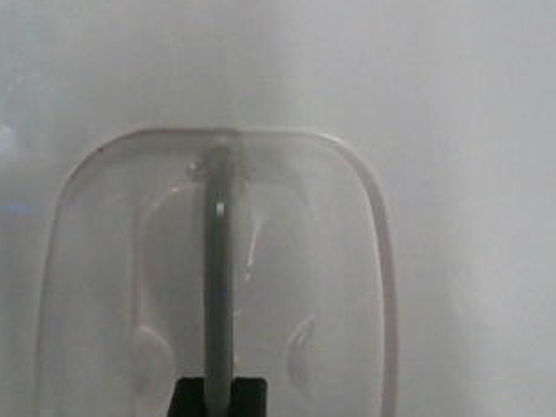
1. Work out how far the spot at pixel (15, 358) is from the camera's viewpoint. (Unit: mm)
about 187mm
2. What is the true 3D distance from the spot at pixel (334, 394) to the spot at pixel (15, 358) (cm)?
about 9.3cm
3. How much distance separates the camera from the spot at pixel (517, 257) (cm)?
about 22.2cm
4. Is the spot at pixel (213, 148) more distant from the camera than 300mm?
no
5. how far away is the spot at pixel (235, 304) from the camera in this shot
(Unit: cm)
about 20.4cm
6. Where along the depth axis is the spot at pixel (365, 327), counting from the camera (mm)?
about 219mm
